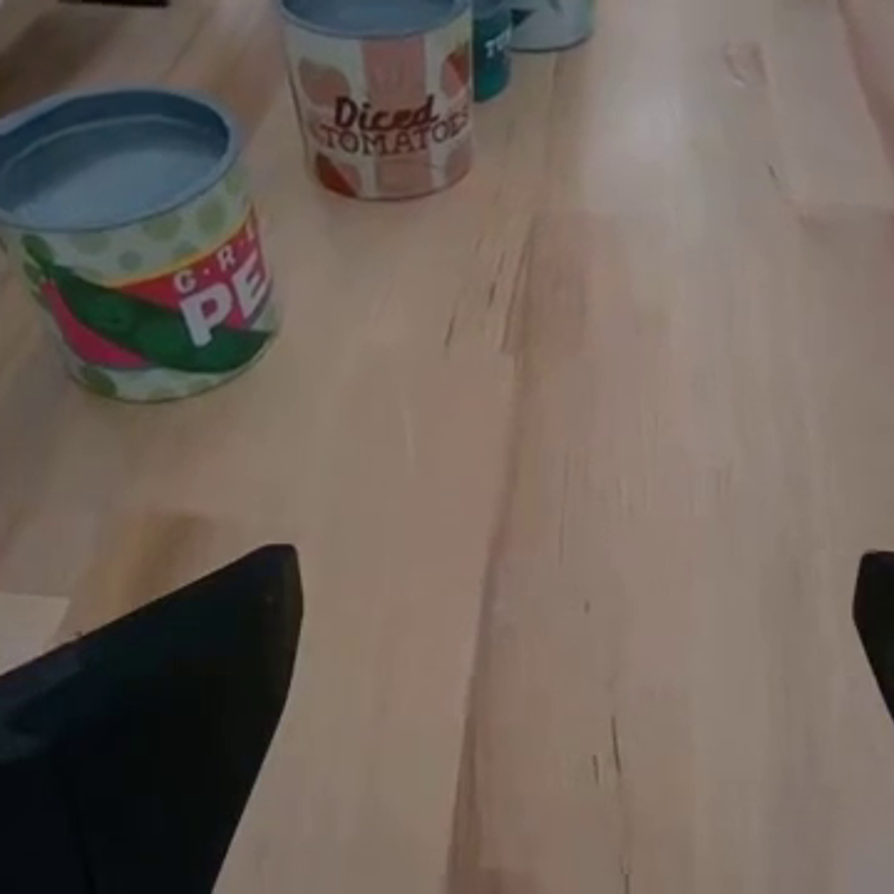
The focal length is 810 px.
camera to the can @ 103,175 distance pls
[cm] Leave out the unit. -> 20.5
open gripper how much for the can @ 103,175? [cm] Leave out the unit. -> 5.6
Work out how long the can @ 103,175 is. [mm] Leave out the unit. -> 84
